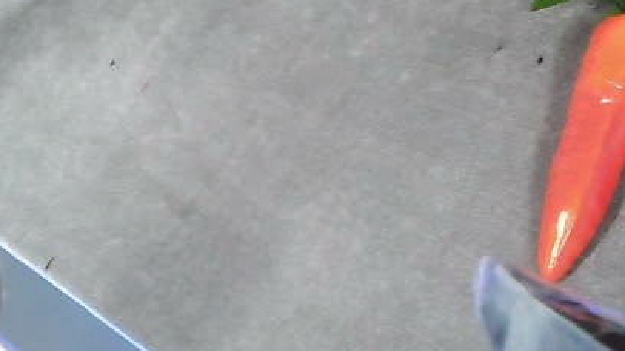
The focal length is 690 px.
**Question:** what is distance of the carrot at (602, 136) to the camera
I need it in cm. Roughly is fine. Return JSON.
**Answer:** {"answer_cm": 33}

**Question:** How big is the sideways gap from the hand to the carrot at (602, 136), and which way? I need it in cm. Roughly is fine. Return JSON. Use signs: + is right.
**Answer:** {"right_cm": 17}

